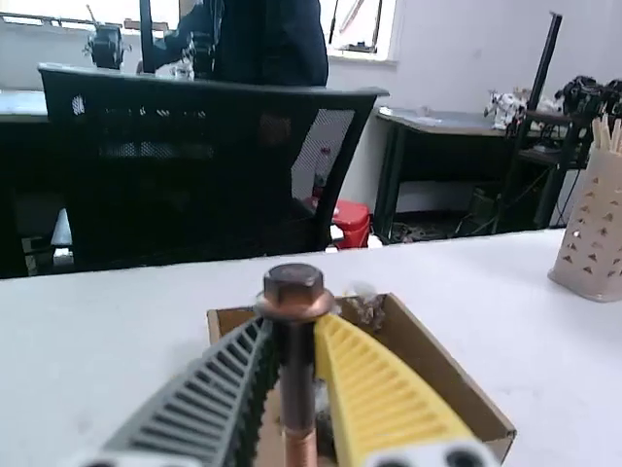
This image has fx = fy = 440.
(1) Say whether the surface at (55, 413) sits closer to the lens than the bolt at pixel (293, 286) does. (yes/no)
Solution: No.
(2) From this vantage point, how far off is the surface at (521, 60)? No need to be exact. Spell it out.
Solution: Two hundred fifty-three centimetres.
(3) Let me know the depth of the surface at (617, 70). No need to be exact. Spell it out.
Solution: Two hundred sixty-three centimetres.
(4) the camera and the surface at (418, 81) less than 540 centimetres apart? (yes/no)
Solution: Yes.
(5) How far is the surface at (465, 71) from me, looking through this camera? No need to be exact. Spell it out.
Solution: Two hundred fifty centimetres.
